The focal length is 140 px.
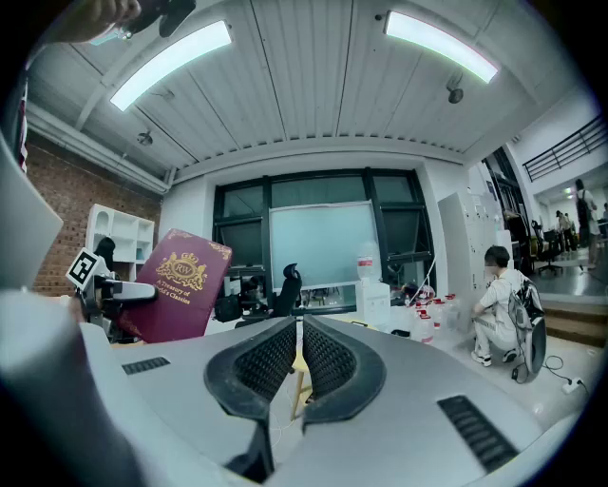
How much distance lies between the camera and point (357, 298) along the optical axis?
1510mm

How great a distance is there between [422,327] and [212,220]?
305.0 centimetres

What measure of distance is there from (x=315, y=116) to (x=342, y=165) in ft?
2.735

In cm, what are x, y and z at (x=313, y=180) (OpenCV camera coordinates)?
(18.5, -104.5, 221.6)

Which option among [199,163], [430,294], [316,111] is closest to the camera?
[316,111]

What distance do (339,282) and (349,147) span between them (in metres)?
1.922

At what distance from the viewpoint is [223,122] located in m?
1.315

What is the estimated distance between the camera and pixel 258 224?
2125 millimetres

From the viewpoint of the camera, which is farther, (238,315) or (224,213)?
(224,213)

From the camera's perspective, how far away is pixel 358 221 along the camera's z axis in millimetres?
2030

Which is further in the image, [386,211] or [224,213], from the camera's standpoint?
[224,213]

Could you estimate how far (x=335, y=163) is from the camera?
1948 mm

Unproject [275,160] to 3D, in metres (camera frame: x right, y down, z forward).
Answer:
(-0.378, -1.203, 1.867)

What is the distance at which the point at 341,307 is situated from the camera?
6.397 feet

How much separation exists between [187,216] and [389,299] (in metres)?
2.907

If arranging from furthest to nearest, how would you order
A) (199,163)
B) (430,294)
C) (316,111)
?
(199,163) > (430,294) > (316,111)

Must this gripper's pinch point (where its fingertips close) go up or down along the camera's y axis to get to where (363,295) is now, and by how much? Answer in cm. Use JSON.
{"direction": "down", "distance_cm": 45.4}

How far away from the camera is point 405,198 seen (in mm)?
2106

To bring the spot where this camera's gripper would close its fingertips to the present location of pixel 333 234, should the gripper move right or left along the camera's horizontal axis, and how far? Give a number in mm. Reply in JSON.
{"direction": "right", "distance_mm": 470}

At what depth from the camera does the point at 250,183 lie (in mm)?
2195

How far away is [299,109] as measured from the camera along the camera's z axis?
130.7 centimetres

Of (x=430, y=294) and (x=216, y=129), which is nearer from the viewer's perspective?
(x=216, y=129)

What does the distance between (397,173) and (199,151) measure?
127.36 inches

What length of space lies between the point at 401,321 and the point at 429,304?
0.407m

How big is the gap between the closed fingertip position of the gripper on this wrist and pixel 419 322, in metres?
1.700

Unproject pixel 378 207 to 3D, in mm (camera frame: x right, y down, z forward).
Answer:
(1132, -543, 1940)

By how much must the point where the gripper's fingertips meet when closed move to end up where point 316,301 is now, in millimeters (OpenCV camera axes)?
(235, 804, 1961)
